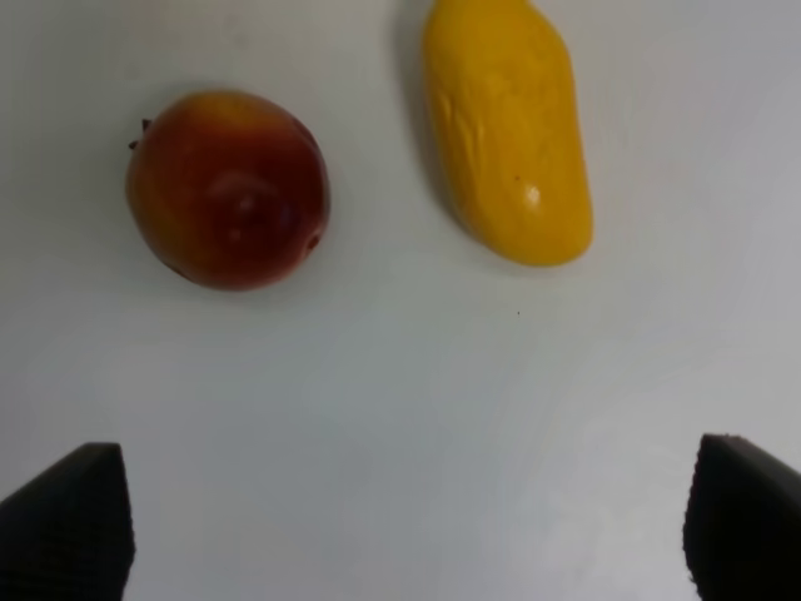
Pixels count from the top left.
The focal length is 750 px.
Counting only the direction the gripper points, the pomegranate at x=228, y=188 is ahead of the jaw tips by 17 centimetres.
Depth aside, aligning with the pomegranate at x=228, y=188 needs a move of 7 centimetres left and 1 centimetre up.
